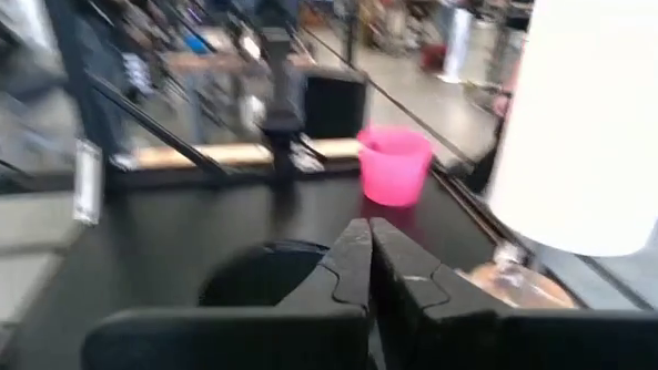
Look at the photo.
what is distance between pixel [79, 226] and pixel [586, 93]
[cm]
76.6 centimetres
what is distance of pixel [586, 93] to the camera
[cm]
30.2 centimetres
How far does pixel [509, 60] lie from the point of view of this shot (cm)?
389.7 centimetres
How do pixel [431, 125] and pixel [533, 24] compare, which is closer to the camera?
pixel [533, 24]
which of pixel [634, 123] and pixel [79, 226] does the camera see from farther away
pixel [79, 226]
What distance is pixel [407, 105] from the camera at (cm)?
391.6 centimetres
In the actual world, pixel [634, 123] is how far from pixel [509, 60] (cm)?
421.9 centimetres
